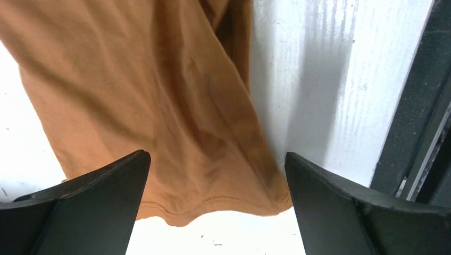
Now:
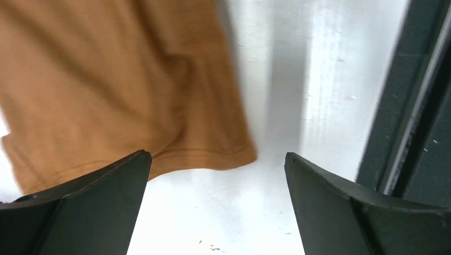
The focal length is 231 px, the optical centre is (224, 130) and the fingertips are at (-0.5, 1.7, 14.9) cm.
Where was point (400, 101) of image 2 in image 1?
[433, 89]
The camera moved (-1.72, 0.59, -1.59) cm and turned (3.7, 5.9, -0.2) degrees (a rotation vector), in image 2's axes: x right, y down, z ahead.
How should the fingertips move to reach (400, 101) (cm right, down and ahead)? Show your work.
Match in image 1: (433, 89)
Lens distortion: small
With the camera's turn undone = (433, 89) rotated by (-3.7, -5.9, 0.2) degrees = (392, 108)
Parallax in x = 392 - 400 = -8 px, too small to triangulate
Depth ≈ 14.5 cm
Right of the camera ≈ 11.3 cm
Down from the camera ≈ -1.9 cm
From the fingertips = (right, down, depth) - fingertips = (11.3, -1.9, 14.5) - (-0.5, 1.7, 14.9) = (11.8, -3.6, -0.4) cm
Between the fingers? no
